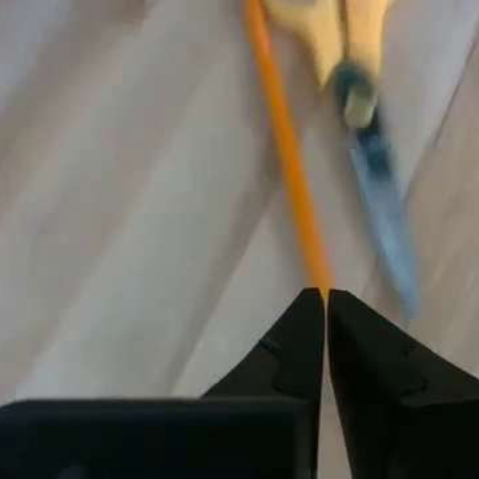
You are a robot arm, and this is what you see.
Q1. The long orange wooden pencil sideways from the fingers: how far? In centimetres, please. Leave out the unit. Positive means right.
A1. -0.2

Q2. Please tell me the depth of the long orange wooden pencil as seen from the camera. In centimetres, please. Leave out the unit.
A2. 14.1

